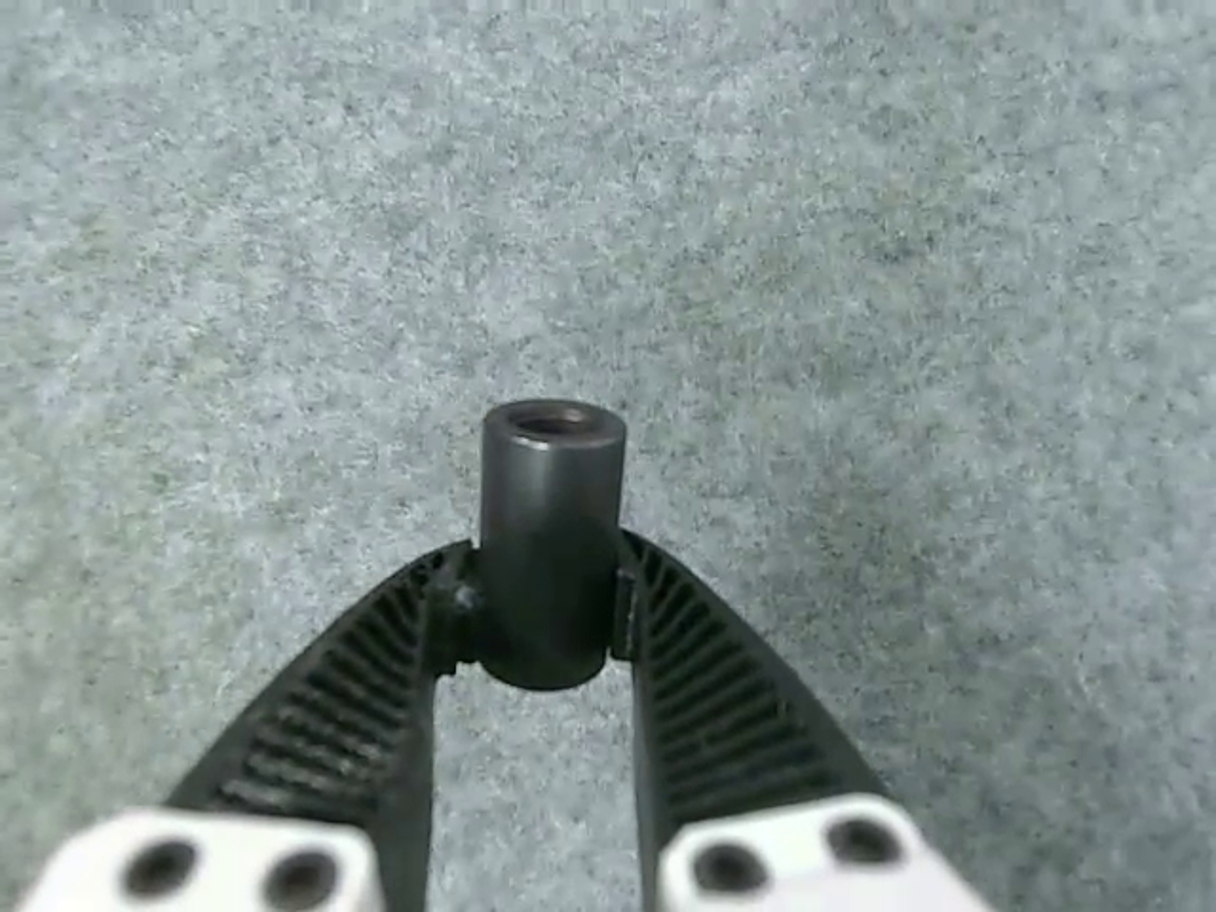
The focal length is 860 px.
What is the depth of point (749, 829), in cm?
8.1
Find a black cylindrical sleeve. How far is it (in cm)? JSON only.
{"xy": [553, 475], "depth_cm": 11.0}
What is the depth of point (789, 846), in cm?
7.9
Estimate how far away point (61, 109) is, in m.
0.187
